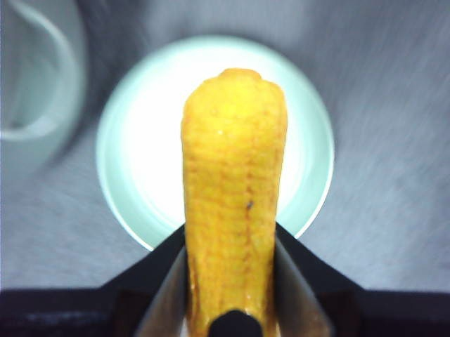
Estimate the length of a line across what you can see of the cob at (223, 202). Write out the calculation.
Real size ≈ 2.9 cm
Edge pixels: (184, 202), (277, 202)
Size in the image = 277 - 184 = 93 px
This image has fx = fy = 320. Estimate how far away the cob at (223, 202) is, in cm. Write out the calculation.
Distance = focal length × real size / size in the image = 320 × 2.9 / 93 = 10.0 cm
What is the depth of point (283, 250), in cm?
10.4
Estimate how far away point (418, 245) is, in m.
0.320
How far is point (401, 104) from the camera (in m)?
0.295
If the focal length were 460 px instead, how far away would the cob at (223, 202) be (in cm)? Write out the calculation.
Distance = focal length × real size / size in the image = 460 × 2.9 / 93 = 14.3 cm
